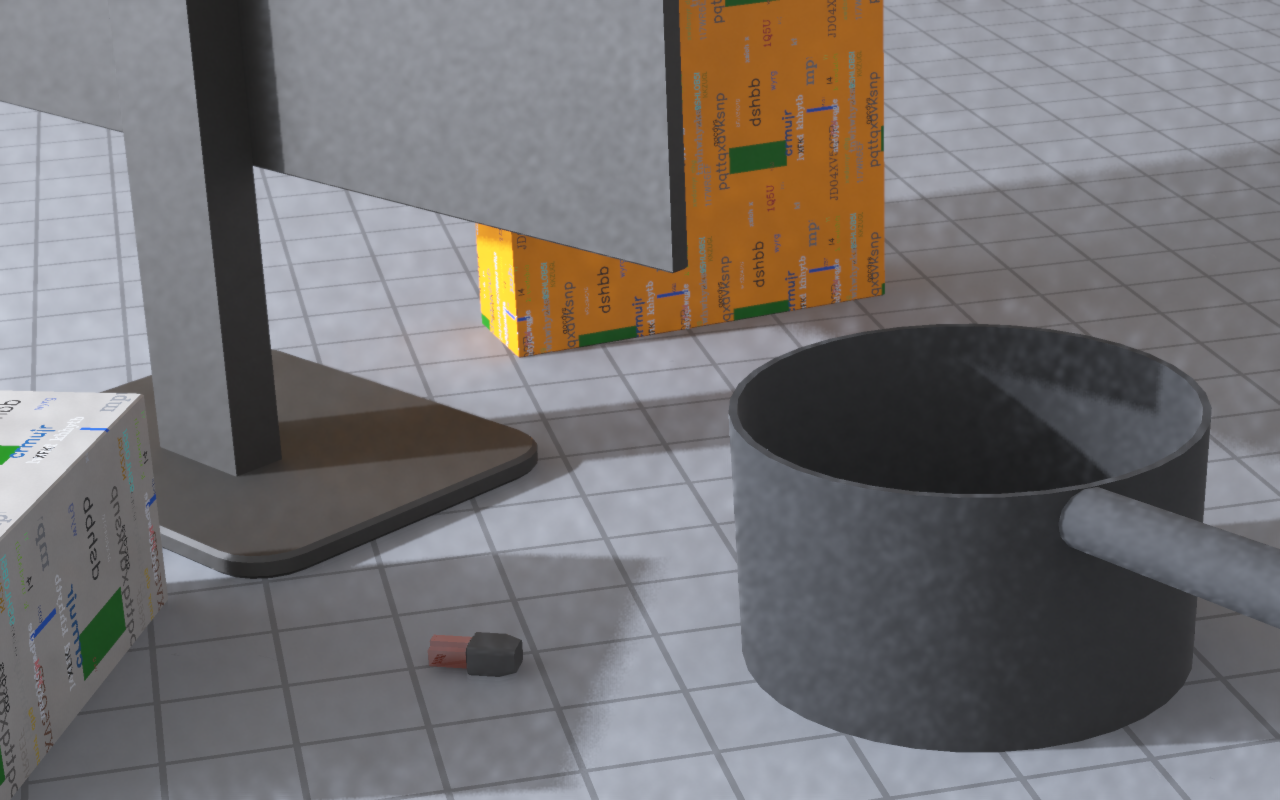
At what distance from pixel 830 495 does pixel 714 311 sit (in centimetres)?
43.9

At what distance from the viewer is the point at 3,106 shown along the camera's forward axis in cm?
175.1

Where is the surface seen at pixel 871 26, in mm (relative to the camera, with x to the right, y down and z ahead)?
(115, -186, 1236)

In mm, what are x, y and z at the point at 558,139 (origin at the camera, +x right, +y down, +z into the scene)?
(-30, -95, 903)

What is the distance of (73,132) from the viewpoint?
1675mm

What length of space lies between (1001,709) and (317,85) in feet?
1.234

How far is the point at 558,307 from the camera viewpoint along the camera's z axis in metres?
1.221

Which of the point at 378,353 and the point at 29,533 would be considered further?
the point at 378,353

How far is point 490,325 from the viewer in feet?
4.126

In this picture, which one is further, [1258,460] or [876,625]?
[1258,460]

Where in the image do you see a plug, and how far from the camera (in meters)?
(477, 653), 0.901 meters

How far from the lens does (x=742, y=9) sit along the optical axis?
120.6 centimetres

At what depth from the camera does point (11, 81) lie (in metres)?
1.152

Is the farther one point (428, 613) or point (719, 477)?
point (719, 477)

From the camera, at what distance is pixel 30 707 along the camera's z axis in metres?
0.848

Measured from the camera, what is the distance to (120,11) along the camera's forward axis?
3.370 feet

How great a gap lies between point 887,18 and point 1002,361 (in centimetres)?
98.5

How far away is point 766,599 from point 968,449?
0.145 meters
